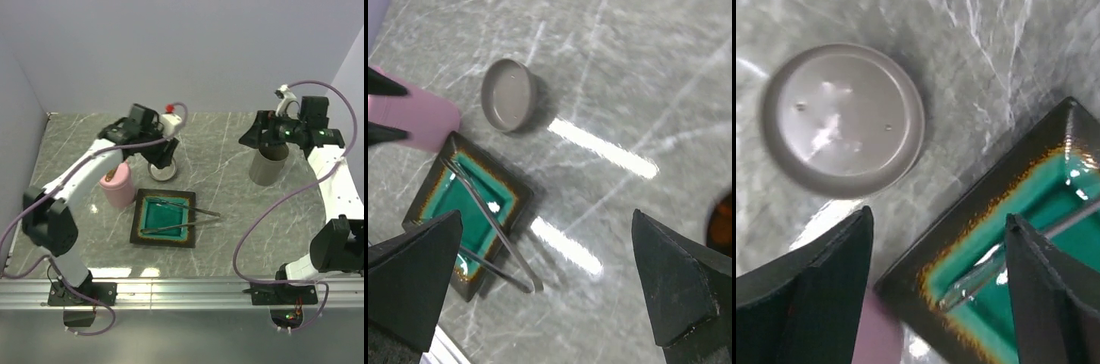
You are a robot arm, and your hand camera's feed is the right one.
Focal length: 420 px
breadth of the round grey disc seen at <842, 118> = 4.4 inches
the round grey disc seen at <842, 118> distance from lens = 12.5 inches
